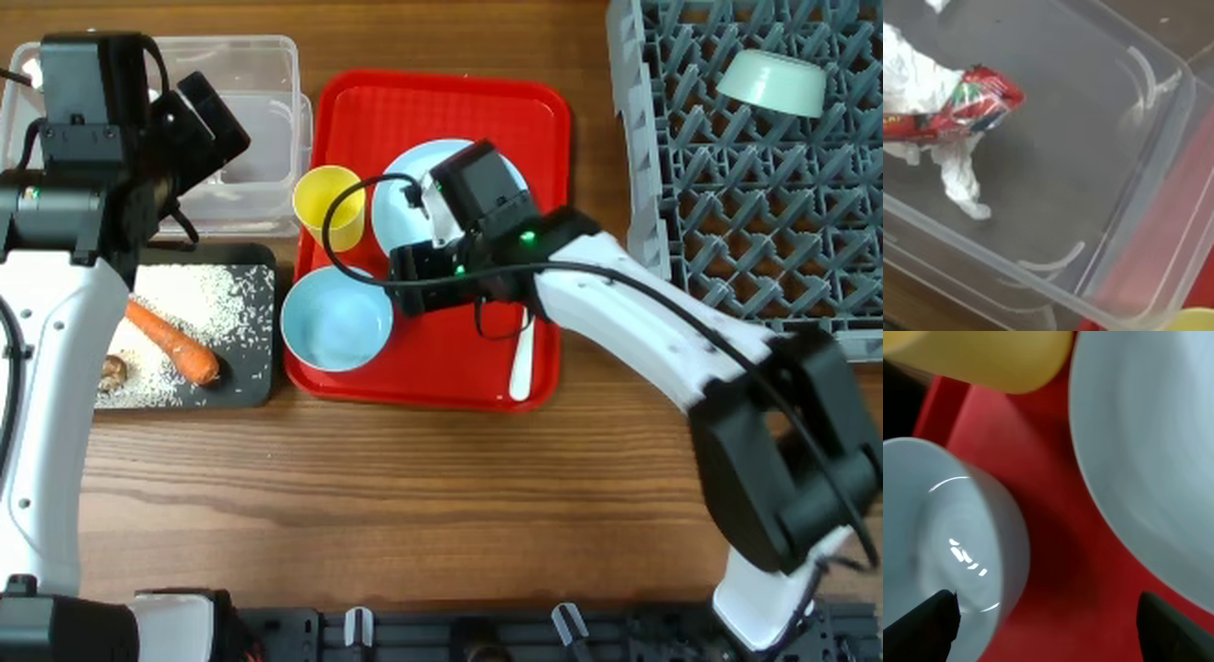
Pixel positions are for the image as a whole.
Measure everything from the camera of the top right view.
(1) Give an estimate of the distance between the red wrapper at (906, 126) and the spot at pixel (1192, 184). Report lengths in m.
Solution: 0.135 meters
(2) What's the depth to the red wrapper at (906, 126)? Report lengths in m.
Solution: 0.277 meters
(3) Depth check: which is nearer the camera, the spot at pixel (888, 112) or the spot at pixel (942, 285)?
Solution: the spot at pixel (888, 112)
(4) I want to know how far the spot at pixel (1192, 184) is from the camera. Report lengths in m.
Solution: 0.310 meters
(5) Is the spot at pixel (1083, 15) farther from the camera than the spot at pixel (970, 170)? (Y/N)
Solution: Y
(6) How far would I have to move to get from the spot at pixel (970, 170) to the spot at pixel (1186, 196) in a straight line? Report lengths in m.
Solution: 0.105 meters
